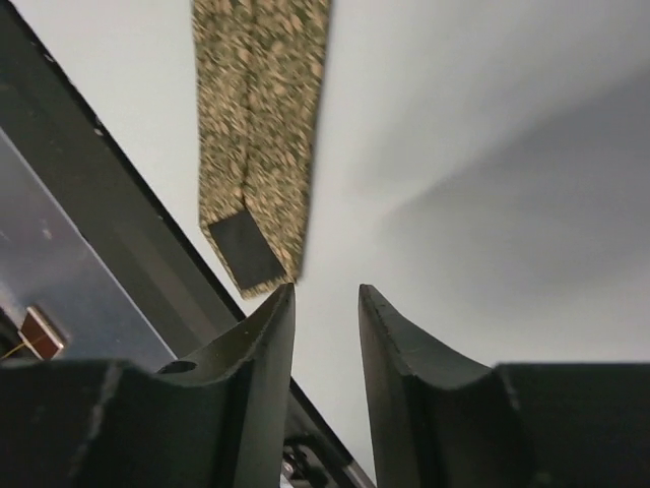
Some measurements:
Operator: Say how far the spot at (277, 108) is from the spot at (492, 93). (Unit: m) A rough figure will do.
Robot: 0.10
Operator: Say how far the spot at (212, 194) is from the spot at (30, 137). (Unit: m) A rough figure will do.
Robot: 0.20
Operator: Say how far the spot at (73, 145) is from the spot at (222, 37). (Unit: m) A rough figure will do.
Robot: 0.18
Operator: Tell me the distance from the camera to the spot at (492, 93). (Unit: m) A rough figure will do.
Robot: 0.15
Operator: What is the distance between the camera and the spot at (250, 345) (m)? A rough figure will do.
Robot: 0.09
